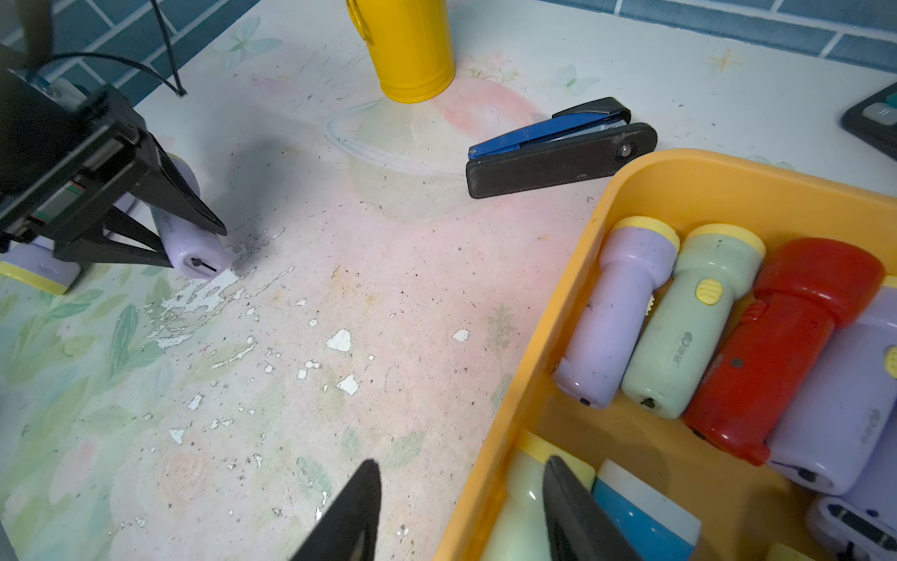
Looking down the gripper's axis, the fingertips are behind the red flashlight at column 820, row 279 by 3.8 inches.
In the wrist camera view, aligning the jaws with the red flashlight at column 820, row 279 takes a move of 8.0 inches to the right and 0.6 inches up.
